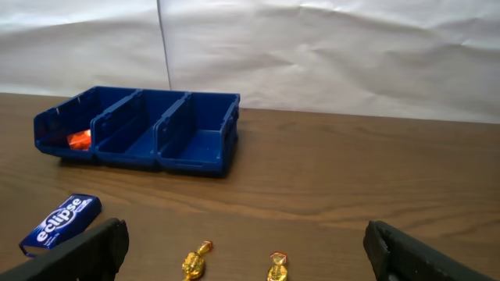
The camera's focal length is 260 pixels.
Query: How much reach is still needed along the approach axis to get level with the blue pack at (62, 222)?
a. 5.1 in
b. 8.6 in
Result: a
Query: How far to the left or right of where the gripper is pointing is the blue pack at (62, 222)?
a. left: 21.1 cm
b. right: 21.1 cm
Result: a
